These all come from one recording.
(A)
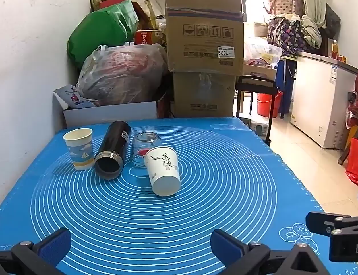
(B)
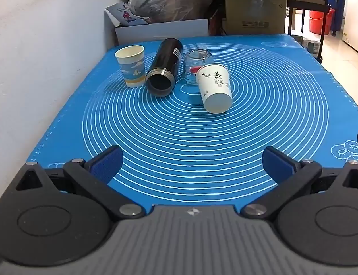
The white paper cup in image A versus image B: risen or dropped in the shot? dropped
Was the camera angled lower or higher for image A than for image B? higher
